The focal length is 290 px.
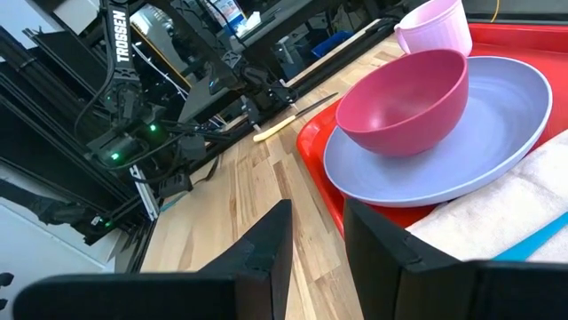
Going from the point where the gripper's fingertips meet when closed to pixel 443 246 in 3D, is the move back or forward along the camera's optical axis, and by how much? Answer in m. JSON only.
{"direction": "forward", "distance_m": 0.137}

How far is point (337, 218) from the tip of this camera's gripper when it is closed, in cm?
22.7

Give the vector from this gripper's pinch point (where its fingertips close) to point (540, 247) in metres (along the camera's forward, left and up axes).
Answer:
(0.099, -0.173, -0.044)

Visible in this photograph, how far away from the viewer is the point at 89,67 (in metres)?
2.702

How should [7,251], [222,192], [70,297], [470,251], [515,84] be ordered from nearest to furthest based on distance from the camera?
1. [70,297]
2. [470,251]
3. [515,84]
4. [222,192]
5. [7,251]

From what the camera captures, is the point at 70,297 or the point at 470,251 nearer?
the point at 70,297

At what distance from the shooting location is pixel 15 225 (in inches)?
98.13

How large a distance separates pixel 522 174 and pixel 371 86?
0.201 metres

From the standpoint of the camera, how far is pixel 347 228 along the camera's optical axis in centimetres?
9.7

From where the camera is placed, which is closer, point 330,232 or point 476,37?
point 330,232

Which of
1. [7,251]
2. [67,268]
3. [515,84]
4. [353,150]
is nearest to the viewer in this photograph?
[515,84]

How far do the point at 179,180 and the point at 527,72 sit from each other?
1.858ft

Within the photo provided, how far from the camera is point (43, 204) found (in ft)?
2.401

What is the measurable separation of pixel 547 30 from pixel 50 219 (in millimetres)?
1060

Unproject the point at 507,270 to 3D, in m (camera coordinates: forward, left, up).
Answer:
(0.036, -0.028, -0.014)

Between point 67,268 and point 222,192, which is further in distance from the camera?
point 67,268

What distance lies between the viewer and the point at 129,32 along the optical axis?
51.7 cm

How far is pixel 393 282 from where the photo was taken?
63 mm

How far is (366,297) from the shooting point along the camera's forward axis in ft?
0.266

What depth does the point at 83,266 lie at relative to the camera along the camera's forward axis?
109.95 inches

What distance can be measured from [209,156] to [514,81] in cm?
65.0

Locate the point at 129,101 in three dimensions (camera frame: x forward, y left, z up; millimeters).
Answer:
(504, 283, 105)

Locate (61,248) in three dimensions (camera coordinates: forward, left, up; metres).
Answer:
(2.686, 2.149, -0.818)

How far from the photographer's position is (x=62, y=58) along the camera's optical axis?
2.443m

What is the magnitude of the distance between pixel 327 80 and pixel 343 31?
3178 mm

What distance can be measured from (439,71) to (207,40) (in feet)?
1.579

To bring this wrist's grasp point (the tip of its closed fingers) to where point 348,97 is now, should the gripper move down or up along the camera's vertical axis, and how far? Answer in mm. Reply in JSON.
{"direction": "up", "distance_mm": 104}
